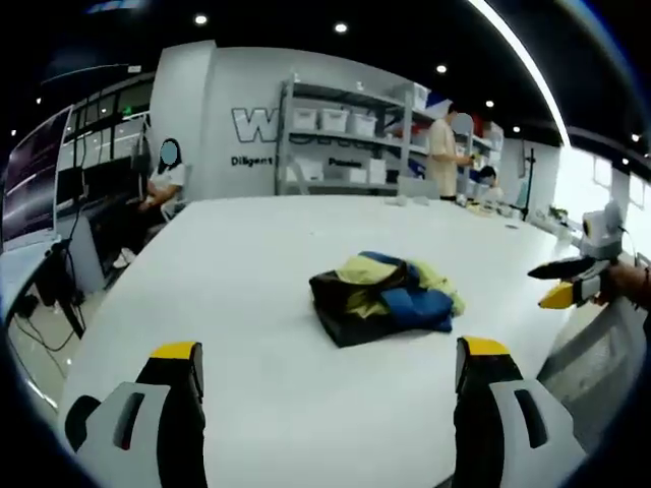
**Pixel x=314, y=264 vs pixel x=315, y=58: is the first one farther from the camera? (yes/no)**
no

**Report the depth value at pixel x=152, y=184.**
143.6cm

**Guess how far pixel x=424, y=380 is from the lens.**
18.8cm

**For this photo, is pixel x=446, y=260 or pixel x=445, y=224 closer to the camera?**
pixel x=446, y=260

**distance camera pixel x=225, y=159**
225.4cm

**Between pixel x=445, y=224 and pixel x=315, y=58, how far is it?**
286.7cm

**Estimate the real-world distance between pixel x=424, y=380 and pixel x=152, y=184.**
226.3cm

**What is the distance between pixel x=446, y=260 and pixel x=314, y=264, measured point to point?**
33.0cm

